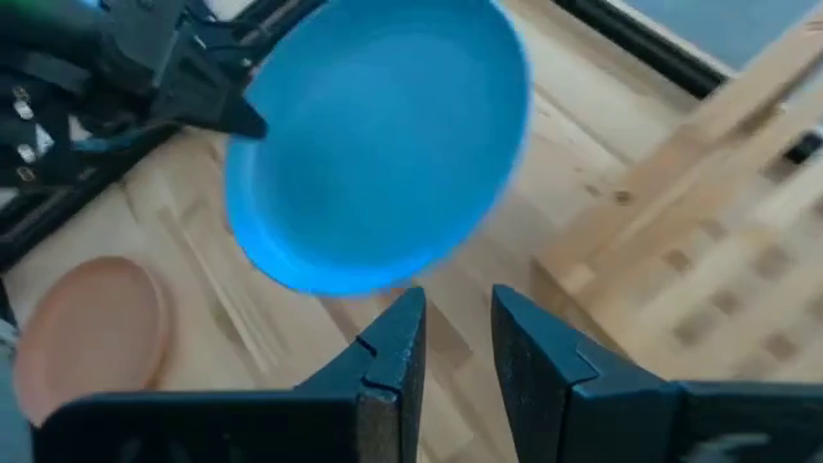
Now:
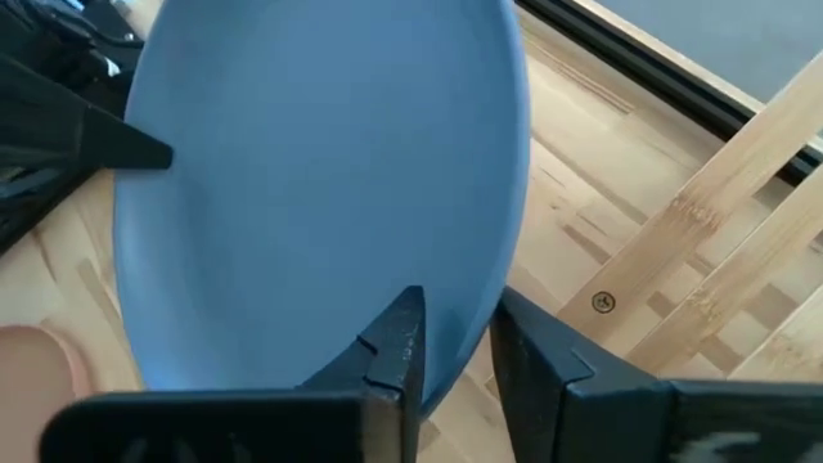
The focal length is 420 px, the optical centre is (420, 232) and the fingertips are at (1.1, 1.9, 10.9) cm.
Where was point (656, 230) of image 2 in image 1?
[663, 149]
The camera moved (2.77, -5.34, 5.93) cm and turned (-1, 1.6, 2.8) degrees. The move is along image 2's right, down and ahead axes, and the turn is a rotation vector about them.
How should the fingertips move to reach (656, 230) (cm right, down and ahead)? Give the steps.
In image 1: (663, 149)
Lens distortion: small
Corrected for the turn = (663, 149) rotated by (1, -1.6, -2.8) degrees = (644, 131)
Disparity in y = 131 - 230 = -99 px
Pixels from centre = 131 - 232 = -101 px
Depth = (focal length * move down - pixels from centre * move ahead) / disparity = (420 * (-5.34) - (-101) * 5.93) / (-99) = (-2242.8 - (-598.93)) / (-99) = -1643.87 / (-99) = 16.6 cm
Right of the camera = (x - centre x) * depth / focal length = (656 - 420) * 16.6 / 420 = 9.3 cm
Down from the camera = (y - centre y) * depth / focal length = (230 - 232) * 16.6 / 420 = -0.1 cm
From the fingertips = (right, down, depth) - fingertips = (9.3, -0.1, 16.6) - (1.1, 1.9, 10.9) = (8.2, -2.0, 5.7) cm
Would the fingertips close on that exact spot? no
